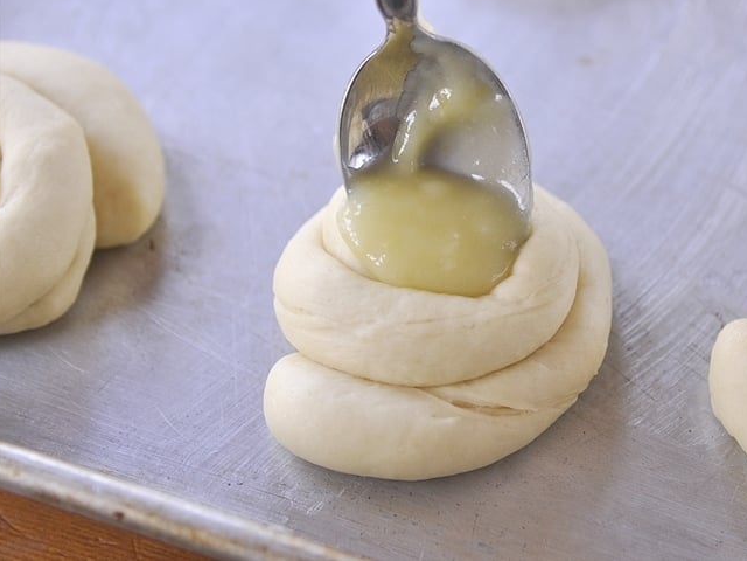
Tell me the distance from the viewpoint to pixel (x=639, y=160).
423 mm
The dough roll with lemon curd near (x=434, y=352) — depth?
341 mm
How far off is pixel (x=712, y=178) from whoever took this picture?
416 mm
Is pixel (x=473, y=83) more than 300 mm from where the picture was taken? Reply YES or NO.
YES
